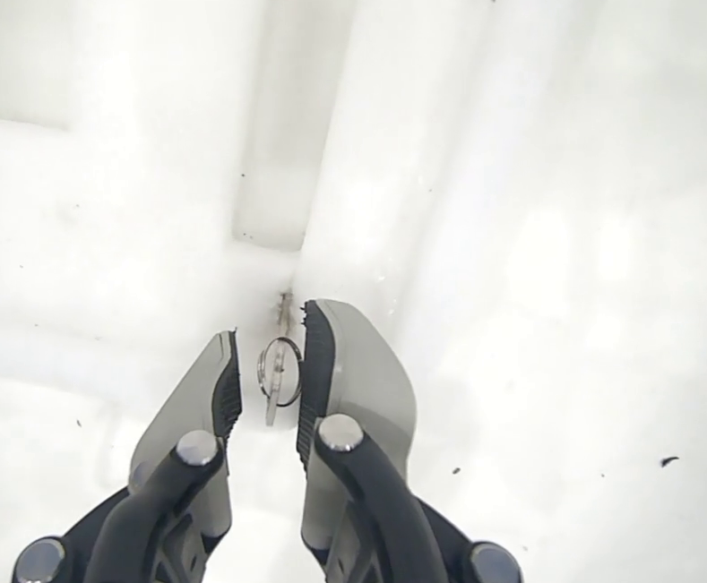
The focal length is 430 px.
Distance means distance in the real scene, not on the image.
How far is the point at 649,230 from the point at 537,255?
3.9 centimetres

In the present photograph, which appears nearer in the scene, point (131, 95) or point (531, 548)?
point (131, 95)

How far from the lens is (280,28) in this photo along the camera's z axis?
108 mm

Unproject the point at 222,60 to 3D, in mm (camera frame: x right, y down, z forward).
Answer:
(-33, -58, 107)

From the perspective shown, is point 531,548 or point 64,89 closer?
point 64,89

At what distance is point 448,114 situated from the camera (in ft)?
0.369

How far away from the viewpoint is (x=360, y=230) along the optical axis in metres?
0.122

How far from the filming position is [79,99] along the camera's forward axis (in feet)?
0.349

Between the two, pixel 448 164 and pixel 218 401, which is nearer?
pixel 218 401

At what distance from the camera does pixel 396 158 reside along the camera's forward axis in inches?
4.55

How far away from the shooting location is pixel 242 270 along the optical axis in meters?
0.126

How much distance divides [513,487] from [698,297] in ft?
0.339

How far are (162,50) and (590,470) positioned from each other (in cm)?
22.2

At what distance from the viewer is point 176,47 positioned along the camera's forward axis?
105 mm

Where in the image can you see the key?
[276,368]

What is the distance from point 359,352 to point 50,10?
117 millimetres

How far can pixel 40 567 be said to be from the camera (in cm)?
5.7

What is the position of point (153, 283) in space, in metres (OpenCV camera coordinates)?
(-0.063, -0.003, 0.127)
